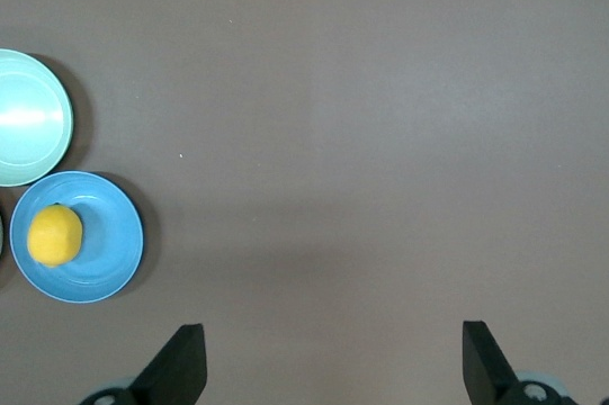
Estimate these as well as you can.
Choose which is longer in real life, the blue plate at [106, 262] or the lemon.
the blue plate
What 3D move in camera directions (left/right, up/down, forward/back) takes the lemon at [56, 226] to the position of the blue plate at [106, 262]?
3.7 centimeters right, 6.1 centimeters down and 5.4 centimeters forward
